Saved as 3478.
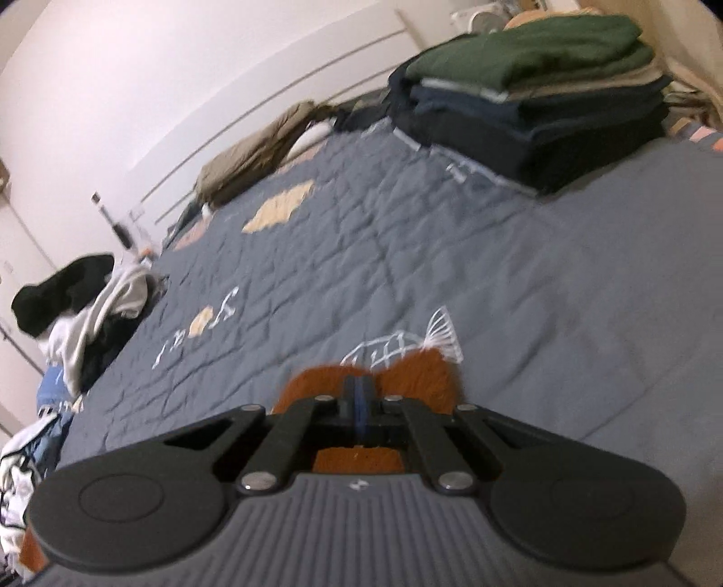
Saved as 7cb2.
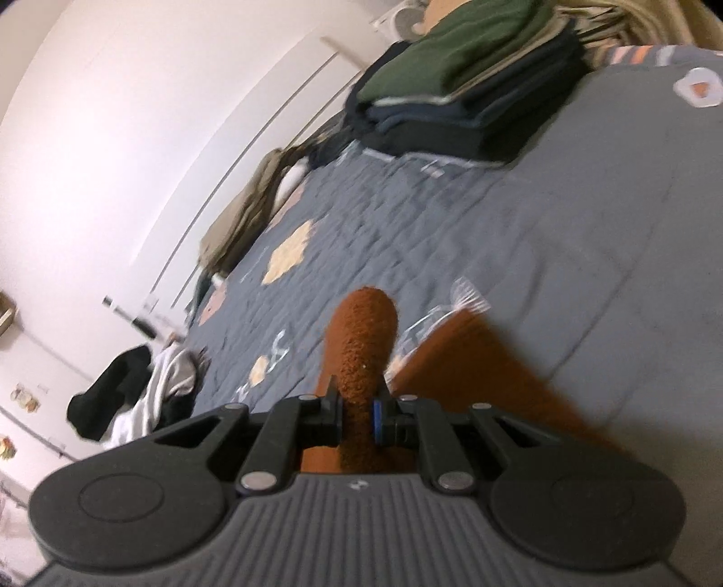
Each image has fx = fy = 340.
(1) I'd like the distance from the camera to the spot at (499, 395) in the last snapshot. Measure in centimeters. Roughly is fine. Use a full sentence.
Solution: The range from the camera to the spot at (499, 395) in the last snapshot is 21 cm.
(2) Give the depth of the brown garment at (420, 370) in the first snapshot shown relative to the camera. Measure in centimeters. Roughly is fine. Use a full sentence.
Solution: The scene depth at the brown garment at (420, 370) in the first snapshot shown is 20 cm.
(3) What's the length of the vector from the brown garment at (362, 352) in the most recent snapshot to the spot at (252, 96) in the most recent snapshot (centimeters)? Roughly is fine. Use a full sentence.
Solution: Measured point to point, the brown garment at (362, 352) in the most recent snapshot and the spot at (252, 96) in the most recent snapshot are 175 cm apart.
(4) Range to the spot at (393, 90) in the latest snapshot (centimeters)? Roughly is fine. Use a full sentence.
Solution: The spot at (393, 90) in the latest snapshot lies at roughly 39 cm from the camera.
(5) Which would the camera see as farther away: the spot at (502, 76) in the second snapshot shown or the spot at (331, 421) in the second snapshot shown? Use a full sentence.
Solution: Given the spot at (502, 76) in the second snapshot shown and the spot at (331, 421) in the second snapshot shown, the farther one from the lens is the spot at (502, 76) in the second snapshot shown.
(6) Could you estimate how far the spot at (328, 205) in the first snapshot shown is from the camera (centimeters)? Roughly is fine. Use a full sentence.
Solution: The depth of the spot at (328, 205) in the first snapshot shown is 59 cm.
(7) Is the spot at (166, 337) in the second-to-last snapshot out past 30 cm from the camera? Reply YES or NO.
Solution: YES
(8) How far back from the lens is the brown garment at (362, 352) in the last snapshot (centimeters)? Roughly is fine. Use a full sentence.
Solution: The brown garment at (362, 352) in the last snapshot has a depth from the camera of 13 cm.
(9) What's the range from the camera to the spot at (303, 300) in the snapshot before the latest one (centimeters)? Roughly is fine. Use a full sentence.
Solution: From where the picture was taken, the spot at (303, 300) in the snapshot before the latest one is about 38 cm away.
